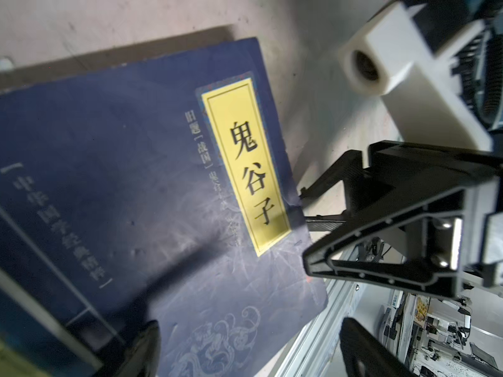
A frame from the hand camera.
Measured only along the gripper's pointing direction, how far away from the fingertips is the yellow label at (231,105) in mm? Digits only. 50
how far left or right do the fingers have to go to be in line with the yellow label at (231,105)
Report lengths in mm. Digits only. Count right as positive. -7
